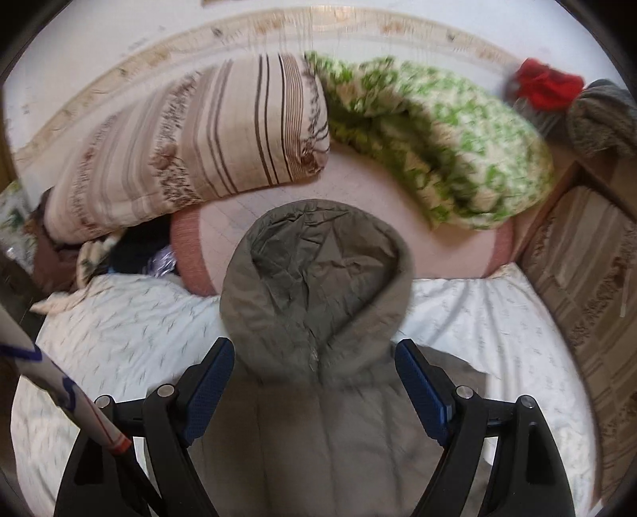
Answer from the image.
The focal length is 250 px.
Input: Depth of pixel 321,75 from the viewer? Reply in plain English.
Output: In this image, the depth of pixel 321,75 is roughly 34.8 cm.
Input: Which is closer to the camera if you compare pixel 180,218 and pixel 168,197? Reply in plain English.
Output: Between pixel 180,218 and pixel 168,197, the lens is nearest to pixel 168,197.
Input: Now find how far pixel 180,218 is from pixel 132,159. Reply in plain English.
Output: The straight-line distance between pixel 132,159 and pixel 180,218 is 16.7 cm.
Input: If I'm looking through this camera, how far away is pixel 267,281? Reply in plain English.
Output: The estimated depth of pixel 267,281 from the camera is 37.2 cm.
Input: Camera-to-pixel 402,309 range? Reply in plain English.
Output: The distance between the lens and pixel 402,309 is 33.9 cm.
